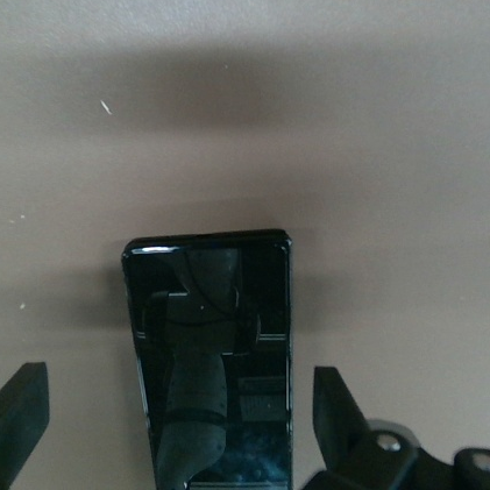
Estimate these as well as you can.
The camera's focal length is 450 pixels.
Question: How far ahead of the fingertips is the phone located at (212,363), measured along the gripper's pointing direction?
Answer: roughly 0.041 meters

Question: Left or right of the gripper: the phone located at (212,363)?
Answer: right

